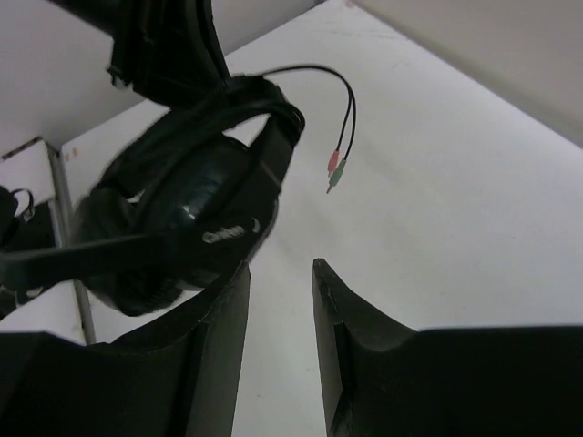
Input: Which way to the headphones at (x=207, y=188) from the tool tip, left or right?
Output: Left.
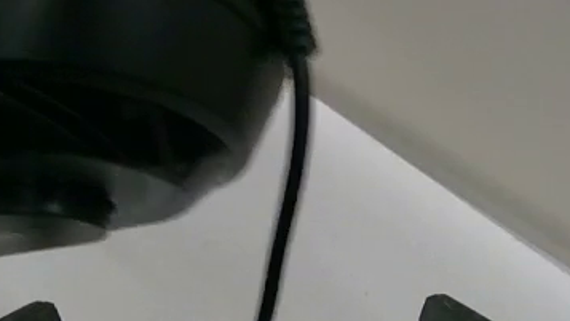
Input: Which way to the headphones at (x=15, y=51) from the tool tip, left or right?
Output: Left.
